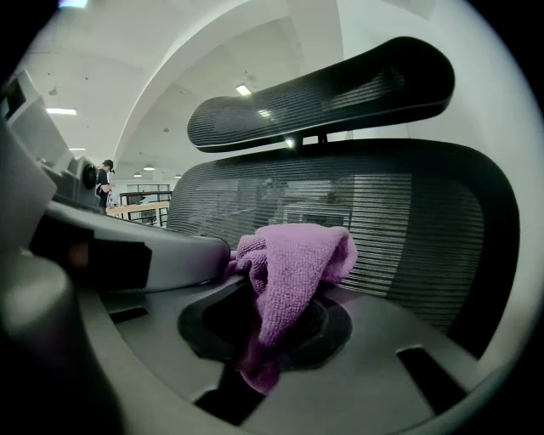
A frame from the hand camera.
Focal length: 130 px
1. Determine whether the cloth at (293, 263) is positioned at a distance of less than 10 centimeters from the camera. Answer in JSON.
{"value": true}
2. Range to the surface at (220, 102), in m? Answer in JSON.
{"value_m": 0.192}
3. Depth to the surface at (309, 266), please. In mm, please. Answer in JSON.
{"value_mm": 70}
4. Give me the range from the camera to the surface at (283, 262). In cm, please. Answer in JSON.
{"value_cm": 7.1}
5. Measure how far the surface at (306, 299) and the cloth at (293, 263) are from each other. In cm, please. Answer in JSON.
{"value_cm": 2.3}
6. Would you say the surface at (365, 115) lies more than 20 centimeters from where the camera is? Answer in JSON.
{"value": false}
